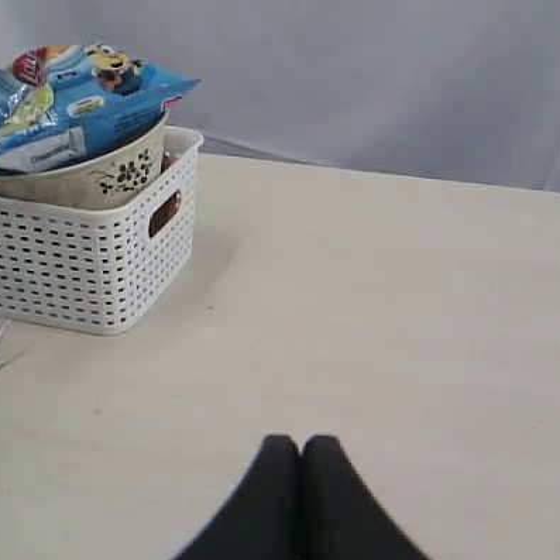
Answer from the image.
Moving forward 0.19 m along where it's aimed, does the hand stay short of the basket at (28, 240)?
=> Yes.
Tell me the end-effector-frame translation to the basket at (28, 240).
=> 146 mm left, 31 mm down and 297 mm forward.
